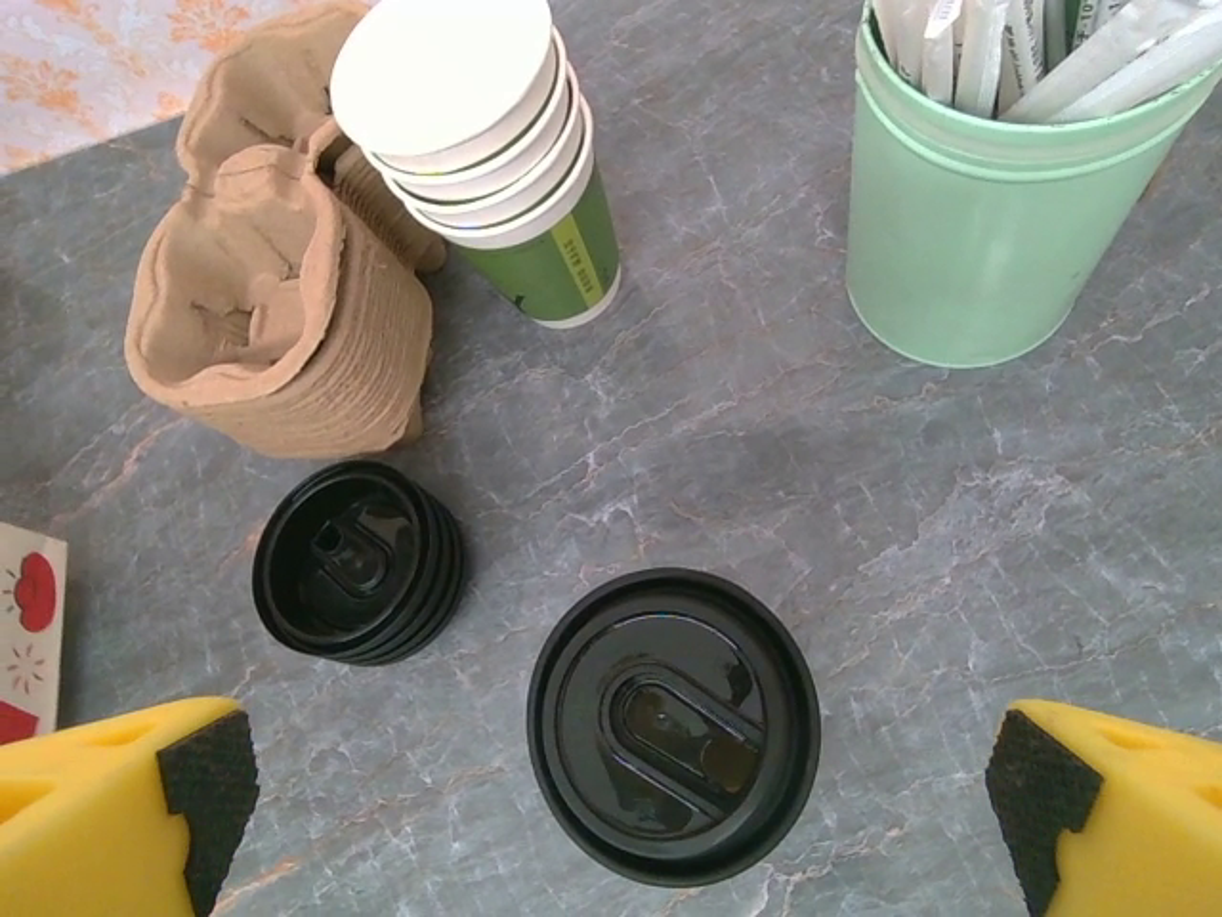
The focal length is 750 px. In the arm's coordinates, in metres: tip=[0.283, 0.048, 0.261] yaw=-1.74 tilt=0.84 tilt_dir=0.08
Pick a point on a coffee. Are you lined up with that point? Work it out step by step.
Coffee: pixel (671, 719)
Where the gripper would land if lowered vertically: (741, 731)
Error right in the picture ≈ -0.020 m
Error up in the picture ≈ 0.004 m
Picture right, in the arm's axes = (cos(yaw), sin(yaw)) = (cos(-1.74), sin(-1.74)) = (-0.168, -0.986)
Picture up, in the arm's axes = (-sin(yaw), cos(yaw)) = (0.986, -0.168)
Move = error right · picture right + error up · picture up = -0.020 · (-0.168, -0.986) + 0.004 · (0.986, -0.168) = (0.007, 0.019) m
New position = tip + move = (0.283, 0.048) + (0.007, 0.019) = (0.290, 0.067) m
Distance to move = √(0.007² + 0.019²) = 0.02025 m
Lined up (within 0.02 m)? 0.02025 ≥ 0.02, so no
